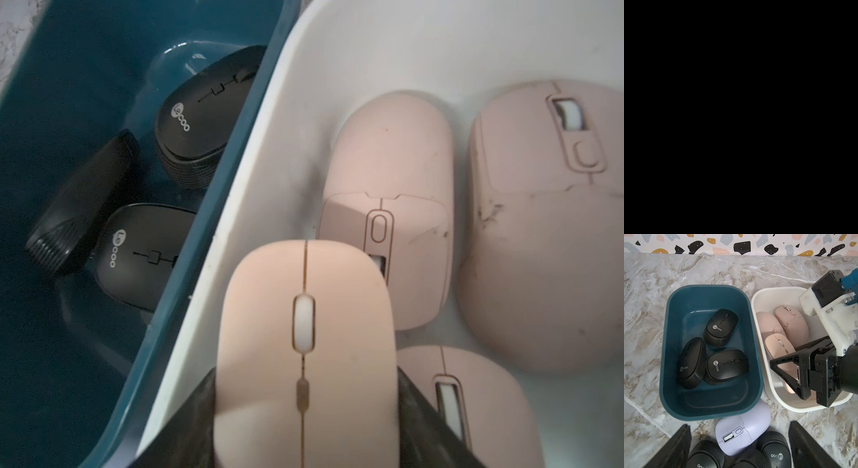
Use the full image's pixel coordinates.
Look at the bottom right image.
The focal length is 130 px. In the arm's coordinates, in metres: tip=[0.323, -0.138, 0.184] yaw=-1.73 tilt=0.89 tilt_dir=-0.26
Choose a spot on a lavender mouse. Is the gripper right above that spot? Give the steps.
Lavender mouse: at (743, 433)
Spot straight below the gripper: (727, 422)
Gap right in the picture ≈ 0.026 m
Gap up in the picture ≈ -0.015 m
Picture right, in the arm's axes = (cos(yaw), sin(yaw)) = (cos(-1.73), sin(-1.73)) = (-0.159, -0.987)
Picture up, in the arm's axes = (-sin(yaw), cos(yaw)) = (0.987, -0.159)
Move = gap right · picture right + gap up · picture up = 0.026 · (-0.159, -0.987) + (-0.015) · (0.987, -0.159) = (-0.019, -0.023) m
New position = tip + move = (0.323, -0.138) + (-0.019, -0.023) = (0.304, -0.161) m
Distance to move = √((-0.019)² + (-0.023)²) = 0.030 m
Lined up (within 0.02 m)? 0.030 ≥ 0.02, so no
